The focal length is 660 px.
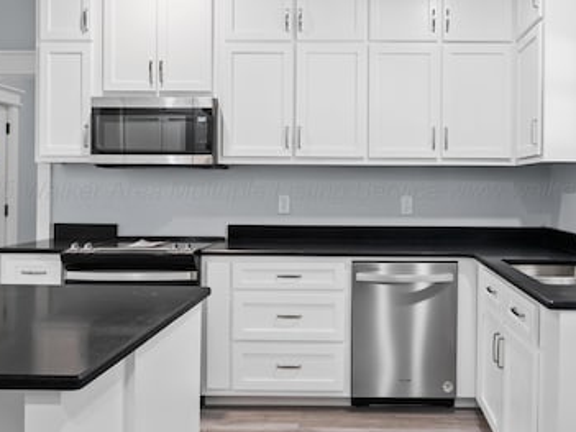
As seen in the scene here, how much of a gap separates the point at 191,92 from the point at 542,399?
2.55 meters

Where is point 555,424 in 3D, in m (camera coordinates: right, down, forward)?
(0.83, 0.65, 2.01)

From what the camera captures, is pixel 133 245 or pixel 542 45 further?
pixel 133 245

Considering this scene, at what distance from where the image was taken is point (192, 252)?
3.55m

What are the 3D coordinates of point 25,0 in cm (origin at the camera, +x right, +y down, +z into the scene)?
(-163, -135, 428)

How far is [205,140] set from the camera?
373 cm

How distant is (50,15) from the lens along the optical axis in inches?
154

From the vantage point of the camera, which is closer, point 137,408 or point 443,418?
point 137,408

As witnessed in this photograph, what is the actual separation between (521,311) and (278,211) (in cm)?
199

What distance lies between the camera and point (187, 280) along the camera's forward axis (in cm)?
355

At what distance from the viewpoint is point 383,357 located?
139 inches

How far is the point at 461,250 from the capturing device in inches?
146

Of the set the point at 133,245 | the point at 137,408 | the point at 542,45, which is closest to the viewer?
the point at 137,408

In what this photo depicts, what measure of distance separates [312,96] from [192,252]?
1.10 meters

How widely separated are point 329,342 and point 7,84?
405cm

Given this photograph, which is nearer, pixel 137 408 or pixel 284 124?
pixel 137 408

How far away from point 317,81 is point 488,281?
1.48 m

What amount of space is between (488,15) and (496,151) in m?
0.78

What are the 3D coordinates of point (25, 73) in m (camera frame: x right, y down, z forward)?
(-1.61, -0.89, 4.24)

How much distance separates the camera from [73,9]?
3902 mm

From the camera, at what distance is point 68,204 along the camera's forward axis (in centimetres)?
429

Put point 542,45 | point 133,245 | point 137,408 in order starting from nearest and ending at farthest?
point 137,408 → point 542,45 → point 133,245

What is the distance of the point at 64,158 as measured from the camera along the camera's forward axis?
13.0ft
